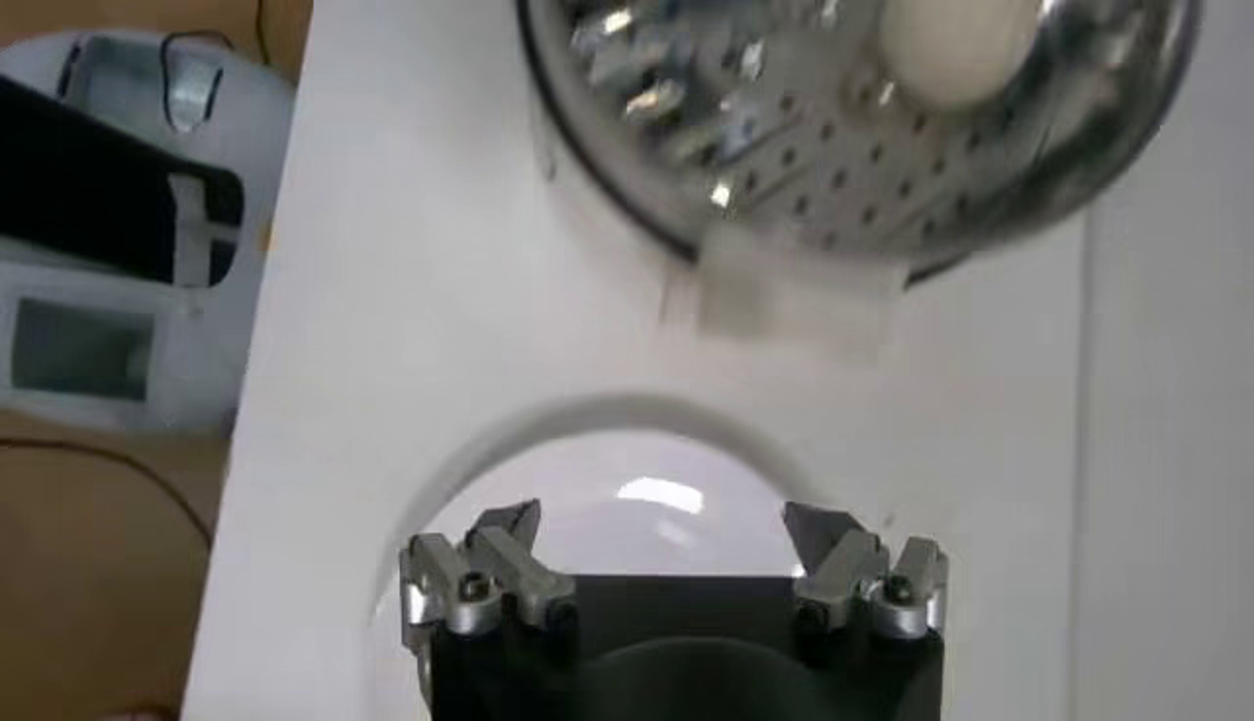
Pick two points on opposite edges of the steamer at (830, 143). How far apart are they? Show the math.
True size: about 24.5 cm
Edges: (565, 143), (1149, 143)
Size in the image = 1149 - 565 = 584 px
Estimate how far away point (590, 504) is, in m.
0.418
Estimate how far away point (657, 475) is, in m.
0.419
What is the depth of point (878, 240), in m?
0.318
